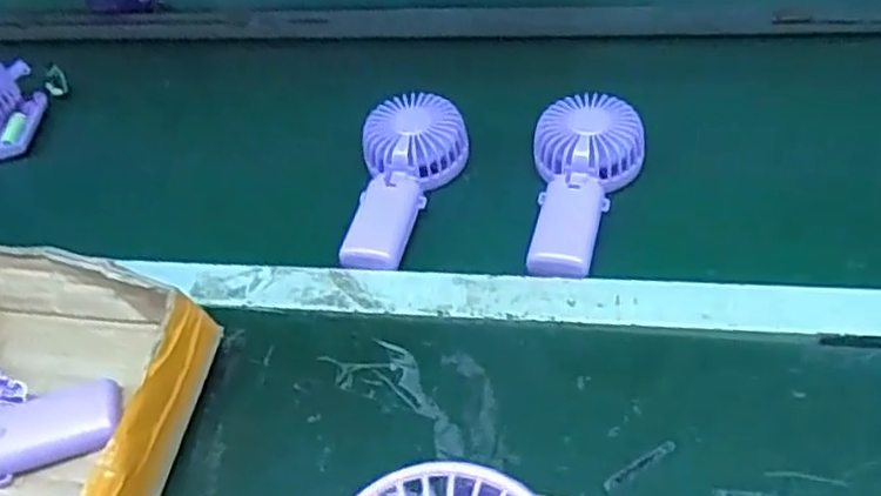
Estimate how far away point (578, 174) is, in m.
0.573
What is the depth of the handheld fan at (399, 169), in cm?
62.4
